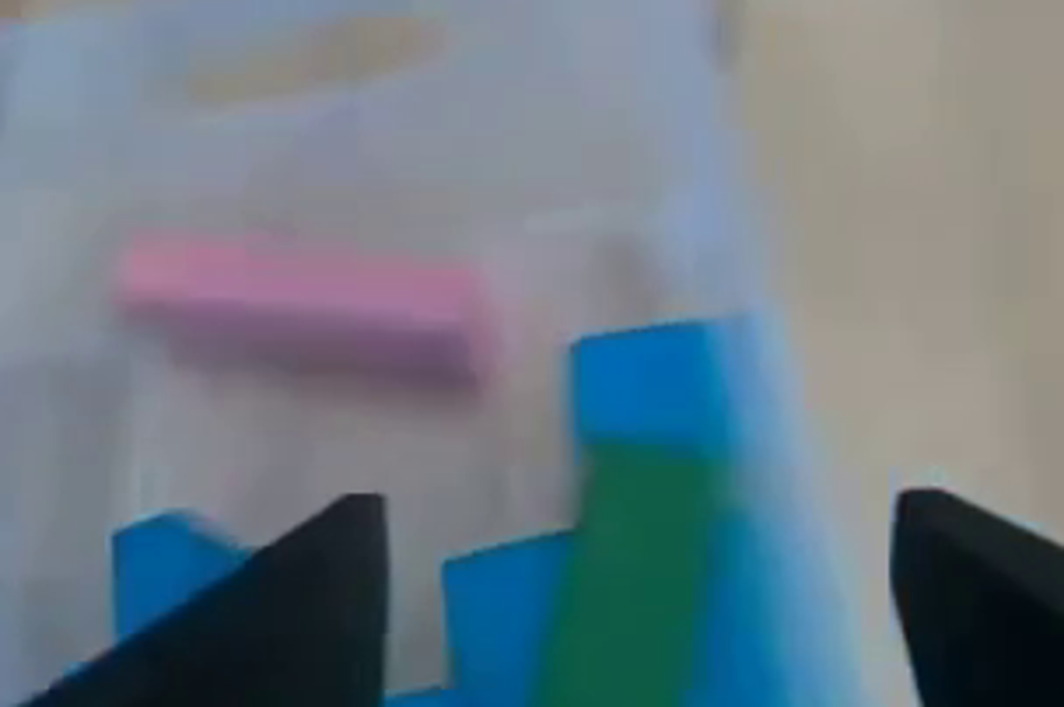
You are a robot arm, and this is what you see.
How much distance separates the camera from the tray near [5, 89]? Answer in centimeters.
29.5 cm.
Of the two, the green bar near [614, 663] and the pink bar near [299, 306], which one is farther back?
The pink bar.
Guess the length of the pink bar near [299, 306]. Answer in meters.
0.074 m.
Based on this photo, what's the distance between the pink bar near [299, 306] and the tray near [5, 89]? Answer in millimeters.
135 mm.
